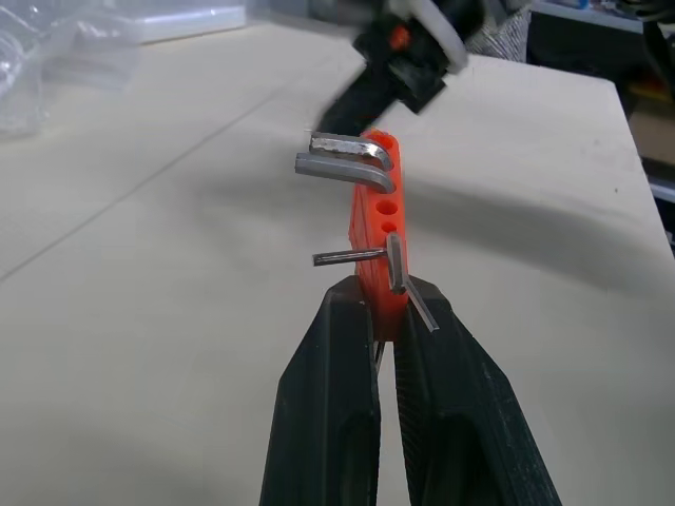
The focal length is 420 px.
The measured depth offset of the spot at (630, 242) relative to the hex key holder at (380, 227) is nine inches.
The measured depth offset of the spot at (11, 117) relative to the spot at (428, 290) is nine inches.
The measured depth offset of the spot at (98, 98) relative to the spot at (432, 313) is thirteen inches.
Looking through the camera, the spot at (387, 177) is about three inches away.
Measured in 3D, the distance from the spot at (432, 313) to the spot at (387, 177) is one inch.
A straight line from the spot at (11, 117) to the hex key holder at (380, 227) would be fourteen inches long.
